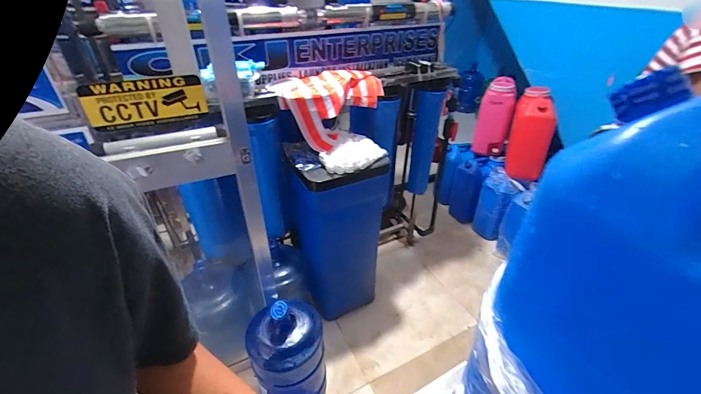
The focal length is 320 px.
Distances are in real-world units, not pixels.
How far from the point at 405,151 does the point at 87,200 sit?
2.29 metres

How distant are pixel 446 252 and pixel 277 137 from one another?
3.854 ft

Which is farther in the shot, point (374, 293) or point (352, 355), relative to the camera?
point (374, 293)

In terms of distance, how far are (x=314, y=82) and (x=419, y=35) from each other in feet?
1.59

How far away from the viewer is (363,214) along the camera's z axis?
126.8cm

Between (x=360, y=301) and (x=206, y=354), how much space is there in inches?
49.30

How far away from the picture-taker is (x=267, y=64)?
1.02 metres

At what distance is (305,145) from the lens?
3.679 feet

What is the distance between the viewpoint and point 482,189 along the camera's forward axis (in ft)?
5.83

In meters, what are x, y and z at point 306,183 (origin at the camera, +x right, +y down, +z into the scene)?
(-0.149, -0.047, 1.083)

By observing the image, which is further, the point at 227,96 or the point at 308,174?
the point at 308,174

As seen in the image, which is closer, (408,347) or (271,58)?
(271,58)

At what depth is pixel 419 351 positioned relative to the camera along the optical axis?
1358 mm

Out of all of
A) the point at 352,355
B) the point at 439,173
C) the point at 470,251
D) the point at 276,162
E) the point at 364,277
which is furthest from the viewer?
the point at 439,173

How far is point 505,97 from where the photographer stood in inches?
64.33

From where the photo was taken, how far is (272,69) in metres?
1.03

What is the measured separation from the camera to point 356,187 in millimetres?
1152

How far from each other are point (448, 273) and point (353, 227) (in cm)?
67.6

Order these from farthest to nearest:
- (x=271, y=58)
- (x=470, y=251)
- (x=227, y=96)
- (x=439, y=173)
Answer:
(x=439, y=173) → (x=470, y=251) → (x=271, y=58) → (x=227, y=96)

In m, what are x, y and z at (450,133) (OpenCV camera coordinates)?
(0.456, -0.292, 1.457)

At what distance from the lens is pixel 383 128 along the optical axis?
1351mm

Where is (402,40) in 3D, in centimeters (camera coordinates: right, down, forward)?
(19.3, -58.5, 119.5)

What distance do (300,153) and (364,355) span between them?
879 mm
